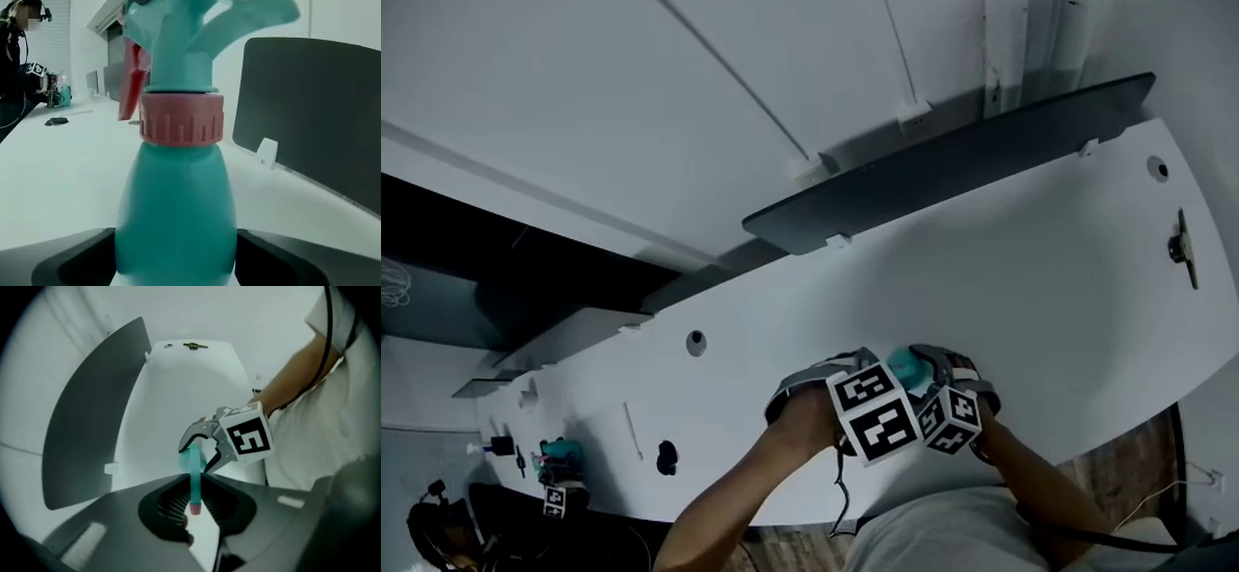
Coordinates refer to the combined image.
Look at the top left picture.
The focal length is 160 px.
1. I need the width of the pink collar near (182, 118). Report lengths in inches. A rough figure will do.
1
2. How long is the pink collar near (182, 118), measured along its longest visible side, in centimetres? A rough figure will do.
4
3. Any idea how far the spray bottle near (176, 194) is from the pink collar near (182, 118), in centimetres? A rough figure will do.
3
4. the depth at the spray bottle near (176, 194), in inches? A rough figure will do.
3
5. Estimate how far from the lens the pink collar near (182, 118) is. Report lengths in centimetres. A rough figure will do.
6
